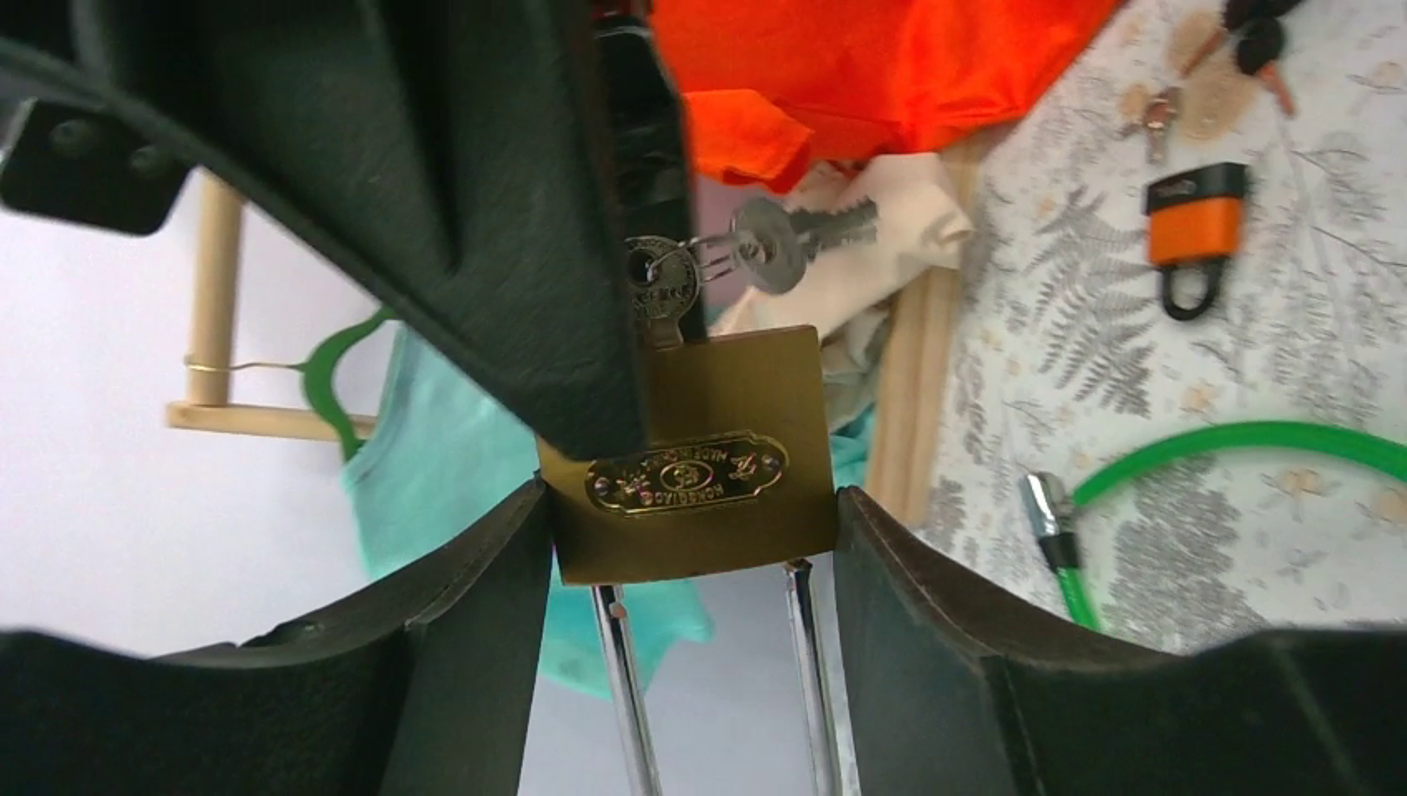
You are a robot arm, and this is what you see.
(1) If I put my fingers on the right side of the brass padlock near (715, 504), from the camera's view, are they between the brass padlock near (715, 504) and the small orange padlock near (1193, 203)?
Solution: yes
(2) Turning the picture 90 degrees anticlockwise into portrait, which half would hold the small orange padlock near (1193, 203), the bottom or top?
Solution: top
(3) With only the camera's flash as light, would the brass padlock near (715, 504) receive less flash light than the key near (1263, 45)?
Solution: no
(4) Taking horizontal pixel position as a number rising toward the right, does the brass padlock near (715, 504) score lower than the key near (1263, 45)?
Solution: yes
